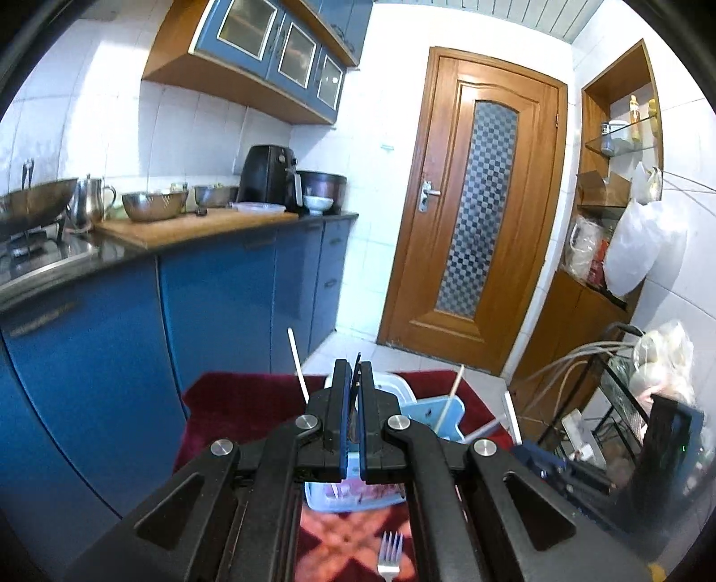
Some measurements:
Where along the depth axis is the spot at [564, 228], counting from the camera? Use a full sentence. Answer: The spot at [564, 228] is at a depth of 1.185 m.
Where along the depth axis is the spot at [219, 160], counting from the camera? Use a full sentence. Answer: The spot at [219, 160] is at a depth of 1.059 m.
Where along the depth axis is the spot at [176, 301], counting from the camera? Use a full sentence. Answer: The spot at [176, 301] is at a depth of 0.534 m.
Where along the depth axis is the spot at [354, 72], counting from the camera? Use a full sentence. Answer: The spot at [354, 72] is at a depth of 1.274 m.
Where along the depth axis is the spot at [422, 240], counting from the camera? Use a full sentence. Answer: The spot at [422, 240] is at a depth of 1.515 m.
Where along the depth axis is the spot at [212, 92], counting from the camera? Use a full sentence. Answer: The spot at [212, 92] is at a depth of 0.808 m.
